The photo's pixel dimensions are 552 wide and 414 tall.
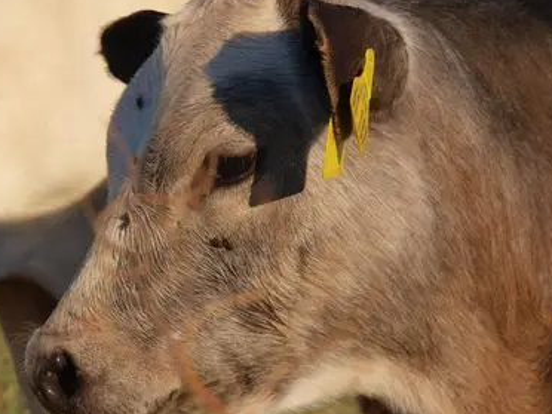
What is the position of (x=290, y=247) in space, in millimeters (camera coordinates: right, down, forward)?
(26, 74, 2631)

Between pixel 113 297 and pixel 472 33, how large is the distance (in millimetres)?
1031

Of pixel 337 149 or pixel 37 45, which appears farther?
pixel 37 45

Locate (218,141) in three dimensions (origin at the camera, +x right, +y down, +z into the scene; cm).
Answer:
(-10, -12, 256)

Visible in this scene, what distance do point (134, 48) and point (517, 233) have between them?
98 centimetres

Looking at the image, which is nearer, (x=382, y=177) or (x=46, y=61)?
(x=382, y=177)

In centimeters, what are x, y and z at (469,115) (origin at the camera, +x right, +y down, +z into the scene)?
(39, -19, 286)

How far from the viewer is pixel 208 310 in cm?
263

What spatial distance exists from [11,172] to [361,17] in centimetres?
158

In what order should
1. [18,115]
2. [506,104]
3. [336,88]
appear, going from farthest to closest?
1. [18,115]
2. [506,104]
3. [336,88]

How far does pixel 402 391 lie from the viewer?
2.82 metres

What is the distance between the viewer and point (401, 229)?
2.71 meters

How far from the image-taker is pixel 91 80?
388 cm

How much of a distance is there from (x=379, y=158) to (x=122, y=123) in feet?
1.99

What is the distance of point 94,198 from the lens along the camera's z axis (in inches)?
157

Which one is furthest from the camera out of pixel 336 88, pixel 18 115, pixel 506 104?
pixel 18 115

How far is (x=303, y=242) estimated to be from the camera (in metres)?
2.64

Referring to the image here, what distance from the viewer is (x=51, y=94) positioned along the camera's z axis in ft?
12.6

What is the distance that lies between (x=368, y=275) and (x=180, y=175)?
0.42 metres

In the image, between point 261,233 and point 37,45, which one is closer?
point 261,233

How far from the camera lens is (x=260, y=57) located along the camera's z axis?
266 centimetres

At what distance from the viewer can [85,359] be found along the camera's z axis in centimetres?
256

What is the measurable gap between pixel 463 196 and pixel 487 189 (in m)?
0.06
